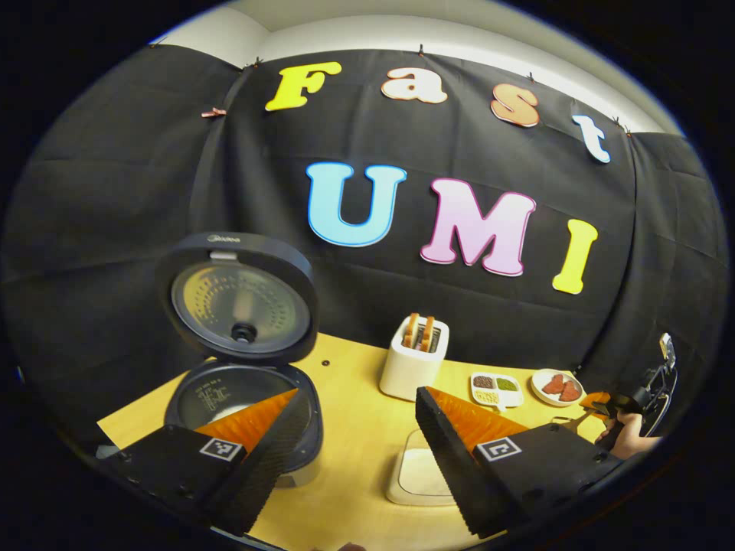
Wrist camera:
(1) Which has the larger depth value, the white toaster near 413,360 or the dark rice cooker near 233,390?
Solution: the white toaster
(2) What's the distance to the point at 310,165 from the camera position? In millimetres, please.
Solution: ~765 millimetres
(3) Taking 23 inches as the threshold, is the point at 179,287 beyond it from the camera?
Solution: no
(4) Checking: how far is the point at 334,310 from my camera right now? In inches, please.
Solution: ~32.1 inches
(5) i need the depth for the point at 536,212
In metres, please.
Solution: ~0.634 metres
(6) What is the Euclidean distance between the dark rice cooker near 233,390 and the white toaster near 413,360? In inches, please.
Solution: ~14.5 inches
